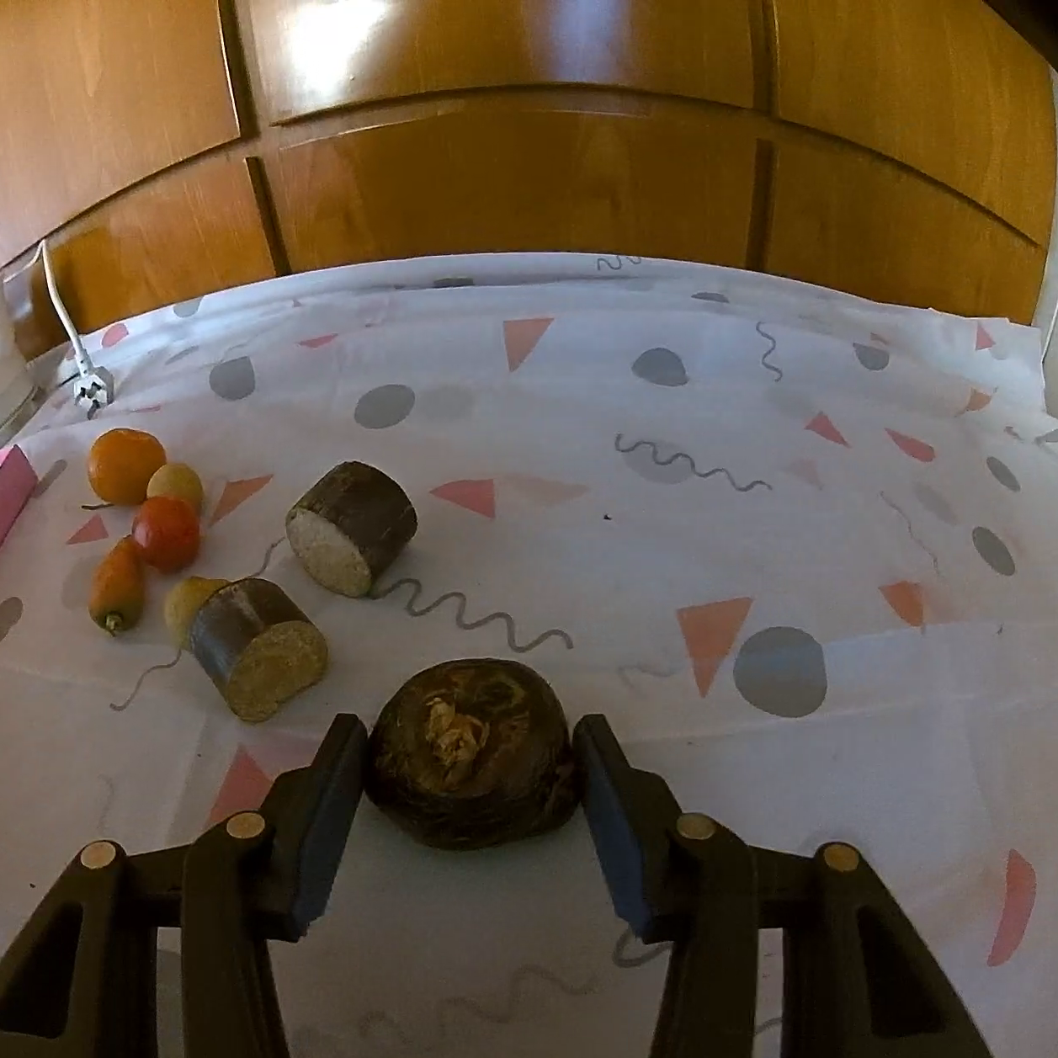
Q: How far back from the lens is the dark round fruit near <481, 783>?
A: 9.7 centimeters
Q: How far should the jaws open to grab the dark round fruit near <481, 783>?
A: 4.4 centimeters
